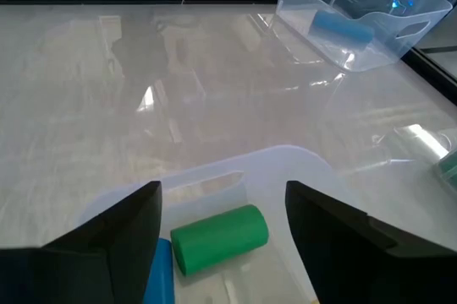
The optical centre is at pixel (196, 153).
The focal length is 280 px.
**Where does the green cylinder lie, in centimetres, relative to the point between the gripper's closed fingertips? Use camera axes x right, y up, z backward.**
(-0.1, -3.7, -6.4)

